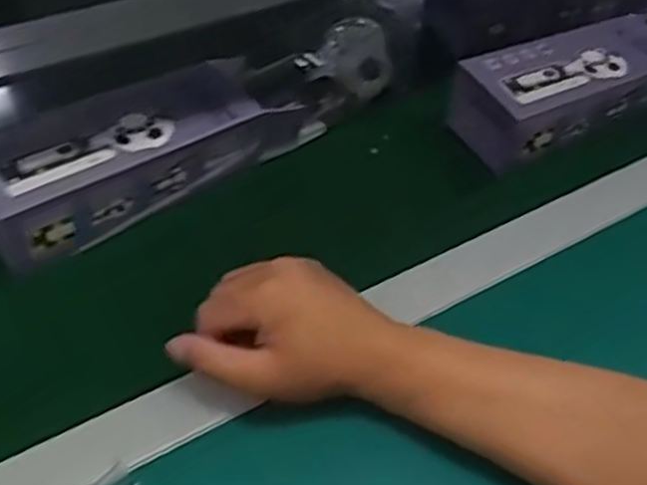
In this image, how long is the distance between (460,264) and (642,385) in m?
0.502

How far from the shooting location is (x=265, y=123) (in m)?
0.575

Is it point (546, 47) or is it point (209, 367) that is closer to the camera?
point (209, 367)

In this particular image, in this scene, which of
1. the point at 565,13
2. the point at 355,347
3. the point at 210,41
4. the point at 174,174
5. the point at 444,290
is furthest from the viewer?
the point at 444,290

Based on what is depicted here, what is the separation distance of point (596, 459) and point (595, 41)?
1.165 feet

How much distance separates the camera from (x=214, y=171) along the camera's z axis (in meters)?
0.571

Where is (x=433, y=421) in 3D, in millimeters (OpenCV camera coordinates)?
(59, 97, 432)

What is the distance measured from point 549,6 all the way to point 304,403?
450mm

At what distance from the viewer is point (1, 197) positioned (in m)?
0.489

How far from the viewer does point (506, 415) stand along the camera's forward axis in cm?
41.4

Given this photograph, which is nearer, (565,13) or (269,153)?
(269,153)

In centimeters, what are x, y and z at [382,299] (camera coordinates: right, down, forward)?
(7.3, 7.0, 98.9)

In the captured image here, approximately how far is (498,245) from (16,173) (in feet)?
1.733

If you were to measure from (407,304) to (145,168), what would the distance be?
521 mm

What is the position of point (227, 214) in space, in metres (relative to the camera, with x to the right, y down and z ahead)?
(-0.068, -0.020, 0.575)

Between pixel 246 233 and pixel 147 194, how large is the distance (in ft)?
0.252

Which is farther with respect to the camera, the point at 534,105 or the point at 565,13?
the point at 565,13

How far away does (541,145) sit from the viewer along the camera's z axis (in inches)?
23.40

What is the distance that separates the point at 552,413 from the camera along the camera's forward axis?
1.328ft

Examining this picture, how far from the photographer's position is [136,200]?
53.8cm

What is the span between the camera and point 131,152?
0.527 m

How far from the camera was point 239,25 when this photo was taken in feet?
2.522

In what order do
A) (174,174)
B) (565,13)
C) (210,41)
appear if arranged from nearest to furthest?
(174,174) < (565,13) < (210,41)
